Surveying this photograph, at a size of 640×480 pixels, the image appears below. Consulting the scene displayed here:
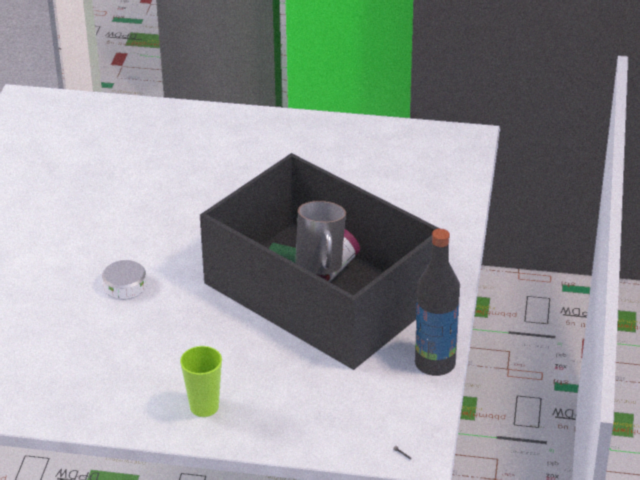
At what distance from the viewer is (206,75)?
500.9 cm

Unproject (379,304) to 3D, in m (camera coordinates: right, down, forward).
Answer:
(0.108, 0.117, 3.105)

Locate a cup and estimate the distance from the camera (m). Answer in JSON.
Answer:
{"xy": [202, 379], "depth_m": 2.971}

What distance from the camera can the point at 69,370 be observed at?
3.140m

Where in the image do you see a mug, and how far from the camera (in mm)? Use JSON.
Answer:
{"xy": [320, 237], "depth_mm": 3152}

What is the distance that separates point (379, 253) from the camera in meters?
3.329

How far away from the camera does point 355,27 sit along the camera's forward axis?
180.71 inches

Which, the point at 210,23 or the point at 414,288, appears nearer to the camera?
the point at 414,288

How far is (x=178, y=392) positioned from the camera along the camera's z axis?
3.092 metres

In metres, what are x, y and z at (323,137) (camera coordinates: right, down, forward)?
(0.008, -0.222, 3.706)

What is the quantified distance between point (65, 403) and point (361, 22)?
72.05 inches

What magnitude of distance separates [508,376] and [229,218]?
1.242 metres

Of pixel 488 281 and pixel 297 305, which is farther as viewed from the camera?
pixel 488 281

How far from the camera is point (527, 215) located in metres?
4.483

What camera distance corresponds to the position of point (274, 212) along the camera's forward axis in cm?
340.0

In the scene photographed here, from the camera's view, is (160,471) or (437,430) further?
(160,471)

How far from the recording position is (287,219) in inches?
135.73

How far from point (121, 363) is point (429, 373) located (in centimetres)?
56.6

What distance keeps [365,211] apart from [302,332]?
0.279 meters
